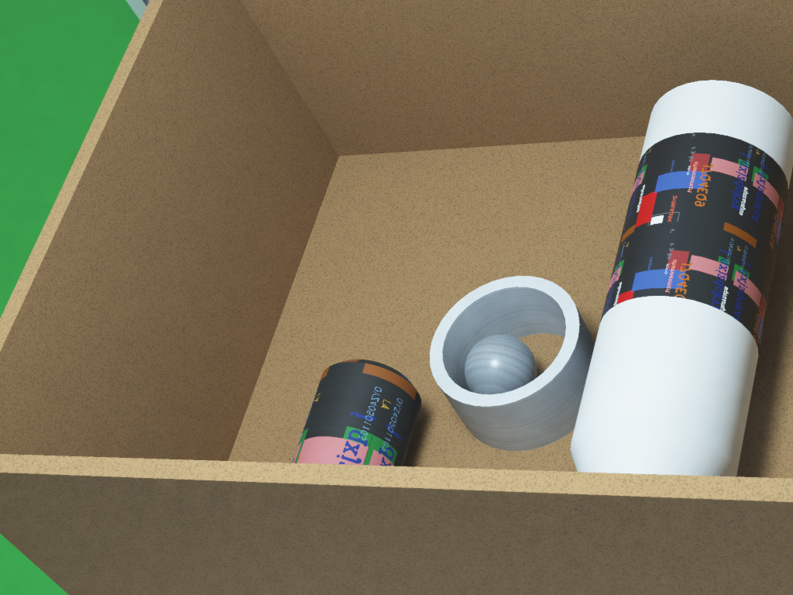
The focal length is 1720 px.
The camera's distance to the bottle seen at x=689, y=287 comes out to 0.917 metres.
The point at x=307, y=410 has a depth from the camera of 1.088 metres.
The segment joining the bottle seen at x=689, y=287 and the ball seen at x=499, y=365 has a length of 0.133 metres.
